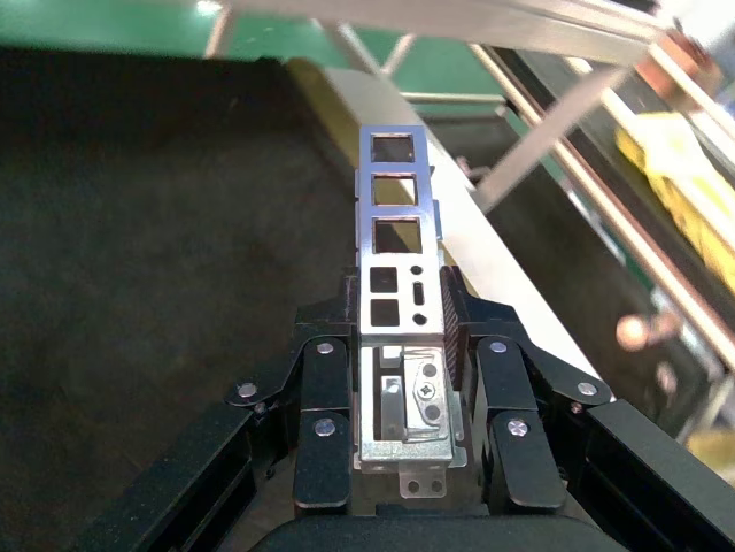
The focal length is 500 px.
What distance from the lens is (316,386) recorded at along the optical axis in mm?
108

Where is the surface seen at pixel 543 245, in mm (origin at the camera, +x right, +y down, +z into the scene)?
(447, -77, 1264)

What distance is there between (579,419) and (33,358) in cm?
26.1

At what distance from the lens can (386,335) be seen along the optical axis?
14.3cm

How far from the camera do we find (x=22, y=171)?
299mm

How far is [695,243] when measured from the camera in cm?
82.2

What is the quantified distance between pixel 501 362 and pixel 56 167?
0.312 meters

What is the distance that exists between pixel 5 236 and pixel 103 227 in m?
0.051

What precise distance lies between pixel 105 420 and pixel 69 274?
0.087 metres

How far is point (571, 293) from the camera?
1226 millimetres

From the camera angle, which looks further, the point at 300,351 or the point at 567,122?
the point at 567,122

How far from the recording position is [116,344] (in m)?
0.279

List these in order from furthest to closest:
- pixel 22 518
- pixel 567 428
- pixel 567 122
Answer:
pixel 567 122 > pixel 22 518 > pixel 567 428

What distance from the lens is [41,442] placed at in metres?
0.238

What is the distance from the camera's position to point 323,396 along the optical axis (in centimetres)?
10.5

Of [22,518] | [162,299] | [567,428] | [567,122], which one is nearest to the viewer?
[567,428]

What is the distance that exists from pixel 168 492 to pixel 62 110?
339 millimetres

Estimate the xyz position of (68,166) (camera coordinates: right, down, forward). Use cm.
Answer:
(-19.0, -7.0, 31.8)

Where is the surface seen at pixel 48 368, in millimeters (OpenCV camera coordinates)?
(-163, 47, 254)

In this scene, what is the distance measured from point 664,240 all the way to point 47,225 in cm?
85.5

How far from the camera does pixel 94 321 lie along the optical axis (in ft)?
0.915

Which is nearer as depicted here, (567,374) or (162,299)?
(567,374)

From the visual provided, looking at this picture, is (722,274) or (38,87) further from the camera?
(722,274)
